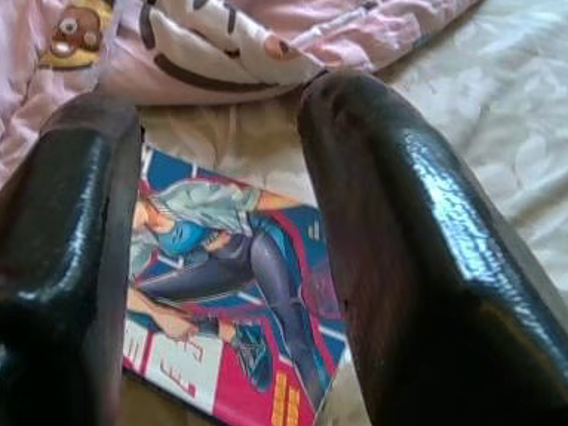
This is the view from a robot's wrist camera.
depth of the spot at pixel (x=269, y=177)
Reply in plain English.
In camera coordinates, the spot at pixel (x=269, y=177) has a depth of 44.1 cm.

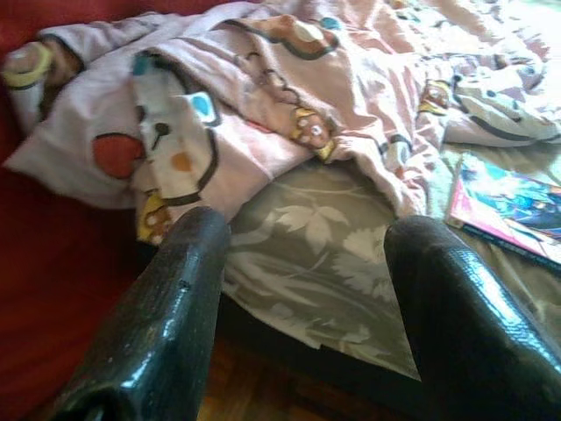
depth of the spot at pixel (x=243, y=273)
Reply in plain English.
In camera coordinates, the spot at pixel (x=243, y=273) has a depth of 49.4 cm.

